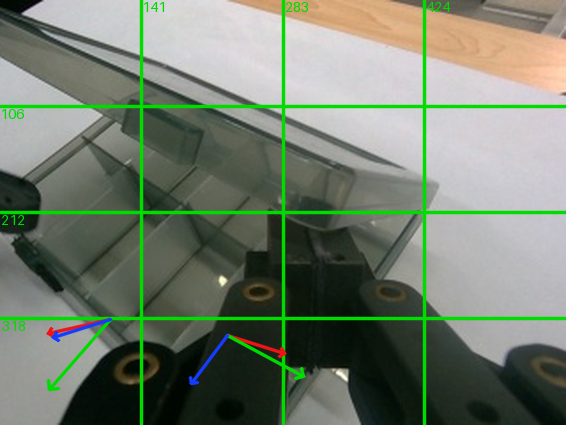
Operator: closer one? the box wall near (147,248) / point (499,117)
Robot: the box wall near (147,248)
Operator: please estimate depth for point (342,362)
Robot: approximately 79 millimeters
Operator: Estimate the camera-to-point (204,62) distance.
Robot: approximately 337 millimeters
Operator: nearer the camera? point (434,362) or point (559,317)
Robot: point (434,362)
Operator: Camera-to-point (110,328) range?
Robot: approximately 161 millimeters
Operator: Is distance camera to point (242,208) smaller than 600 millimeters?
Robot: yes
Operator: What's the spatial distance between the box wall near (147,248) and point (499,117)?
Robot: approximately 241 millimeters
